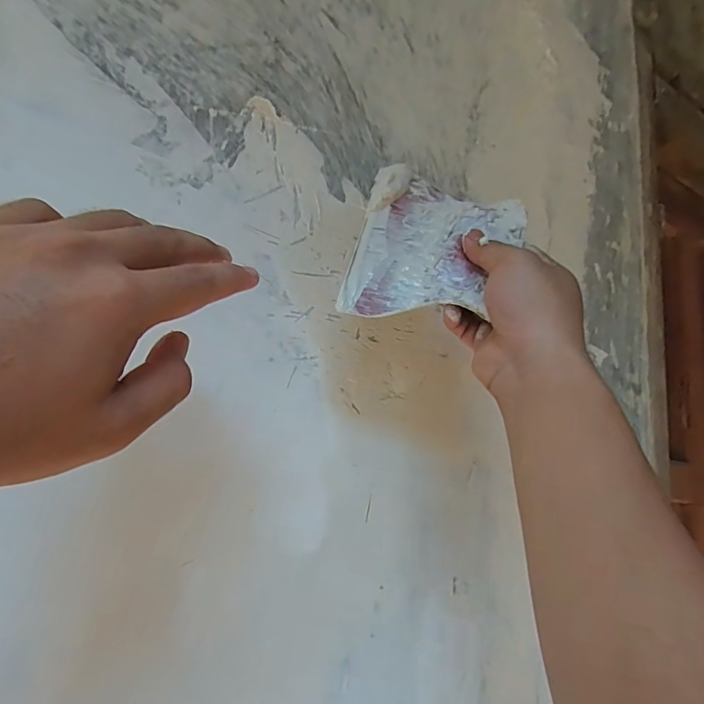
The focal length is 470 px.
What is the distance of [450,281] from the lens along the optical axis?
0.291 metres

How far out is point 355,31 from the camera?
0.381 m

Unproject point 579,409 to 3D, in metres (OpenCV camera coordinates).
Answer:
(0.101, 0.026, 0.208)

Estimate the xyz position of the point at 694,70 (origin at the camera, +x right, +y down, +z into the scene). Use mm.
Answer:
(550, -451, 749)

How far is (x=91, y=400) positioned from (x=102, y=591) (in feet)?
0.554

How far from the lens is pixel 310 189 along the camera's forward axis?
342 mm

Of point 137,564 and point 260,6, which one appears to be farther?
point 260,6

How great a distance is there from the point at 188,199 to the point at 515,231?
211 mm

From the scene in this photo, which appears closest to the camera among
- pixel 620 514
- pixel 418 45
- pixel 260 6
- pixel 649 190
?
pixel 620 514

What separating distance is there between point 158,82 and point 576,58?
1.637 feet

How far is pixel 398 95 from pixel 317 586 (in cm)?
38.9

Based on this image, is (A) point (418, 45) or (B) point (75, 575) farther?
(A) point (418, 45)

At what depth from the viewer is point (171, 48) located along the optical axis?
301 millimetres

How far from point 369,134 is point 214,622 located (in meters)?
0.362

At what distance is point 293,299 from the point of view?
324 mm

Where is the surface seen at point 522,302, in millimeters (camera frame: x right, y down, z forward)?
(86, -25, 235)

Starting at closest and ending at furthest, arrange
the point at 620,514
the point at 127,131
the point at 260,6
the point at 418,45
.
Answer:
the point at 620,514 < the point at 127,131 < the point at 260,6 < the point at 418,45

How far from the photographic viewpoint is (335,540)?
0.316 metres

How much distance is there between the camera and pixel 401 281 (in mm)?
292

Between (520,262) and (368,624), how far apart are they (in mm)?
258

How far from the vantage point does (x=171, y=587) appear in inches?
10.34

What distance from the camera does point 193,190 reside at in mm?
297

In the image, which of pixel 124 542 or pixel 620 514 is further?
pixel 124 542
